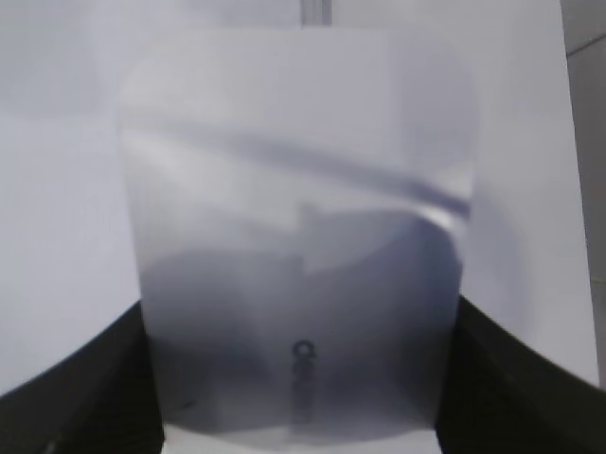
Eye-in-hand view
- Any idea how far the point at <384, 317> is from the eraser at <298, 207>? In centimeters, please. Round it.
- roughly 3 cm
- how far away is the eraser at <298, 207> from the camera in this shot
In centimeters, please. Round it.
- Maybe 9 cm.
- Which sits in front relative to the camera, the point at <26, 66> or the point at <267, 244>?
- The point at <267, 244> is closer to the camera.
- What's the range from the camera to the point at <74, 107>? In centimeters, please. Round it.
- That's 33 cm.
- Seen from the camera, which is farther off, the point at <331, 319> or the point at <543, 313>?
- The point at <543, 313> is the more distant one.
- How far into the scene is the point at <491, 407>, counting from the camera? In centimeters, please. Round it.
- 8 cm, roughly.
